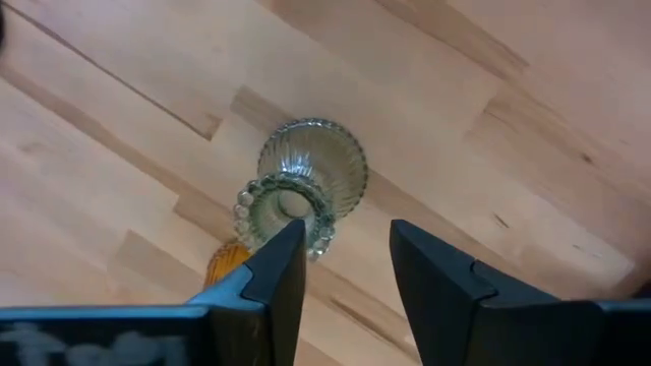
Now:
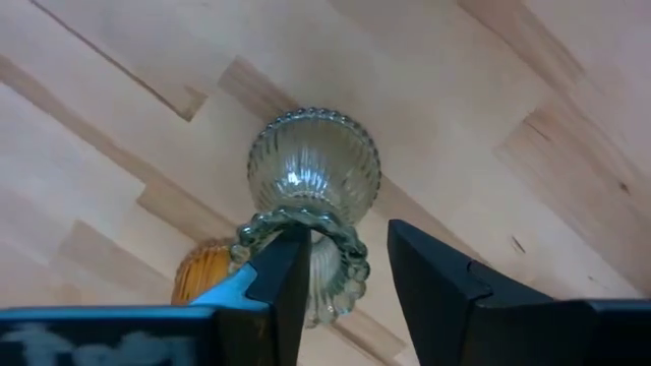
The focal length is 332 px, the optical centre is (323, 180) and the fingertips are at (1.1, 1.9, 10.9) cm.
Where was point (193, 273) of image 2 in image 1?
[218, 269]
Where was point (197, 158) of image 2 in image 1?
[218, 169]
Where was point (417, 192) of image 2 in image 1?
[401, 180]
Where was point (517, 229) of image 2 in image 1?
[497, 206]
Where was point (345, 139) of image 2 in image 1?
[333, 141]
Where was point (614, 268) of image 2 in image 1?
[598, 236]
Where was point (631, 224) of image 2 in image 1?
[602, 193]
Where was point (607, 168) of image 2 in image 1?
[569, 144]
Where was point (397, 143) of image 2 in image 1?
[379, 142]
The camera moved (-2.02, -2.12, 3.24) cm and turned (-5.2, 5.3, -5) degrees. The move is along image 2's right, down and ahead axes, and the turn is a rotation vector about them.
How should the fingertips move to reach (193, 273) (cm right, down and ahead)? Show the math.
In image 1: (218, 269)
Lens distortion: small
Corrected for the turn = (218, 269) rotated by (5.2, -5.3, 5) degrees = (179, 229)
Disparity in y = 229 - 273 = -44 px
Pixels from centre = 229 - 180 = 49 px
Depth = (focal length × move down - pixels from centre × move ahead) / disparity = (332 × (-2.12) - 49 × 3.24) / (-44) = (-703.84 - 158.76) / (-44) = -862.6 / (-44) = 19.6 cm
Right of the camera ≈ -7.8 cm
Down from the camera ≈ 5.6 cm
From the fingertips = (right, down, depth) - fingertips = (-7.8, 5.6, 19.6) - (1.1, 1.9, 10.9) = (-8.9, 3.7, 8.7) cm
Would closing now pinch that exact spot? no
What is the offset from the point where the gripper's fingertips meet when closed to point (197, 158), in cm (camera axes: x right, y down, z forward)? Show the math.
In image 1: (218, 169)
Lens distortion: small
Corrected for the turn = (218, 169) rotated by (5.2, -5.3, 5) degrees = (185, 127)
Disparity in y = 127 - 158 = -31 px
Pixels from centre = 127 - 180 = -53 px
Depth = (focal length × move down - pixels from centre × move ahead) / disparity = (332 × (-2.12) - (-53) × 3.24) / (-31) = (-703.84 - (-171.72)) / (-31) = -532.12 / (-31) = 17.2 cm
Right of the camera = (x - centre x) × depth / focal length = (197 - 323) × 17.2 / 332 = -6.5 cm
Down from the camera = (y - centre y) × depth / focal length = (158 - 180) × 17.2 / 332 = -1.1 cm
From the fingertips = (right, down, depth) - fingertips = (-6.5, -1.1, 17.2) - (1.1, 1.9, 10.9) = (-7.6, -3.0, 6.3) cm
Would closing now pinch that exact spot? no
